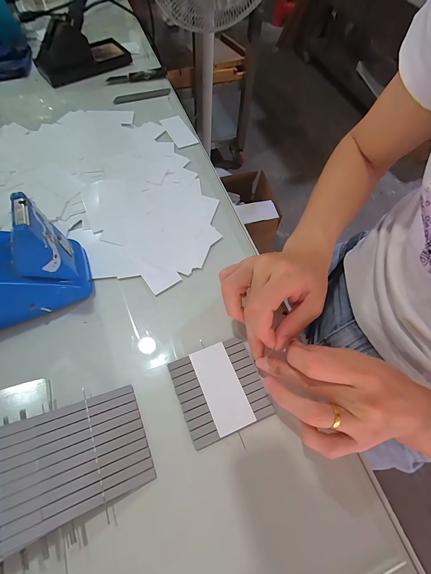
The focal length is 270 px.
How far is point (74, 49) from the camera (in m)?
0.45
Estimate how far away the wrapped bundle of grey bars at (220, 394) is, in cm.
25.1
